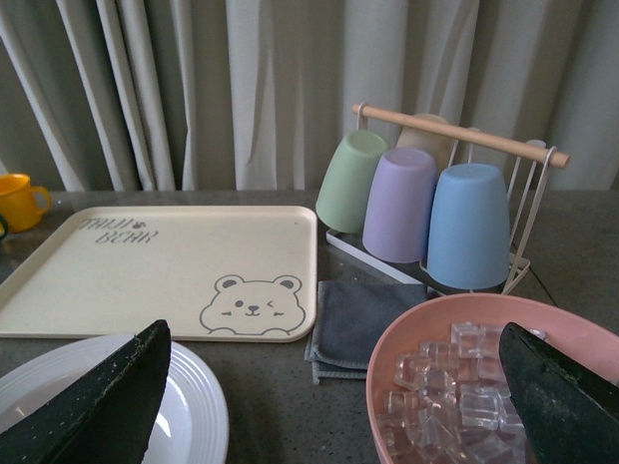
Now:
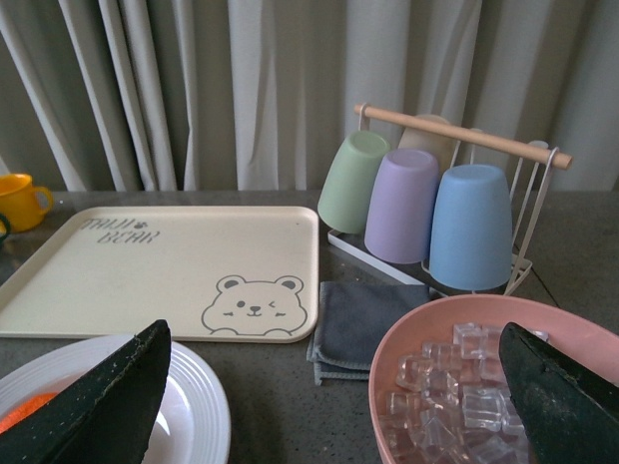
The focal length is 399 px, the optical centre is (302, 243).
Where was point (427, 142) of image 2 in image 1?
[425, 141]
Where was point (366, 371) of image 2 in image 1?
[364, 370]
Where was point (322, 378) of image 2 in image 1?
[321, 377]
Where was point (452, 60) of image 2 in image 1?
[450, 59]
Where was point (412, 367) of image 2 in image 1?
[410, 366]
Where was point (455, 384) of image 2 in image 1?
[453, 383]
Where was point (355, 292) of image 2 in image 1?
[354, 292]
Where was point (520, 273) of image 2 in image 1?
[518, 272]
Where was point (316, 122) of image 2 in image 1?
[315, 121]
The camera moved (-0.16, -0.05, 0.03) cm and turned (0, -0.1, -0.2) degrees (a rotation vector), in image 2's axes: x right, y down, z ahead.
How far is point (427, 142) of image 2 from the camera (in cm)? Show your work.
In image 1: (425, 141)
Lens distortion: small
With the camera's turn undone = (425, 141) rotated by (0, 0.1, 0.2) degrees = (426, 141)
Disparity in x = 426 − 427 = -1 px, too small to triangulate
Depth ≈ 46.5 cm
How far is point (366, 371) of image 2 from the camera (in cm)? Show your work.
In image 1: (364, 370)
Lens distortion: small
With the camera's turn undone = (364, 370) rotated by (0, 0.1, 0.2) degrees = (364, 370)
Disparity in x = 364 − 366 = -2 px, too small to triangulate
Depth ≈ 36.3 cm
